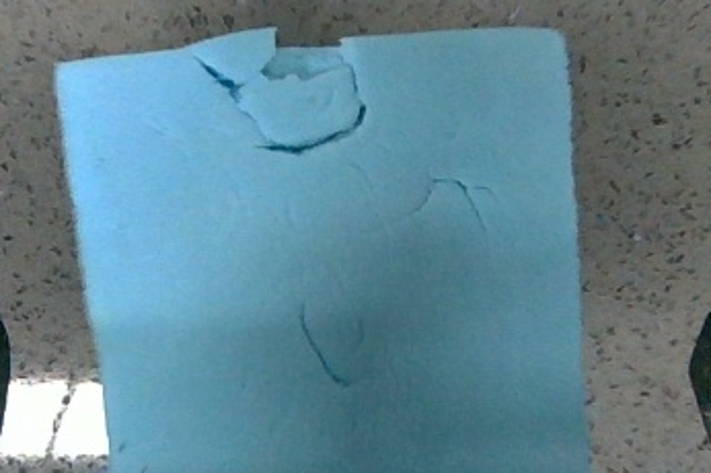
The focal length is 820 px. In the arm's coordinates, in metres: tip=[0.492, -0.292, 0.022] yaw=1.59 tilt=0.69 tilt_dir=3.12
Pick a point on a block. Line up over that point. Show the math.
Block: at (331, 286)
Going straight down, the gripper lands at: (348, 341)
Offset right in the image ≈ -0.004 m
Offset up in the image ≈ 0.006 m
Image right, in the arm's axes = (cos(yaw), sin(yaw)) = (cos(1.59), sin(1.59)) = (-0.019, 1.000)
Image up, in the arm's axes = (-sin(yaw), cos(yaw)) = (-1.000, -0.019)
Move = offset right * image right + offset up * image up = -0.004 * (-0.019, 1.000) + 0.006 * (-1.000, -0.019) = (-0.006, -0.004) m
Goal = tip + move = (0.492, -0.292) + (-0.006, -0.004) = (0.486, -0.296) m
Length of the move = sqrt((-0.006)^2 + (-0.004)^2) = 0.007 m
Lined up before moving (within 0.02 m)? 0.007 < 0.02, so yes
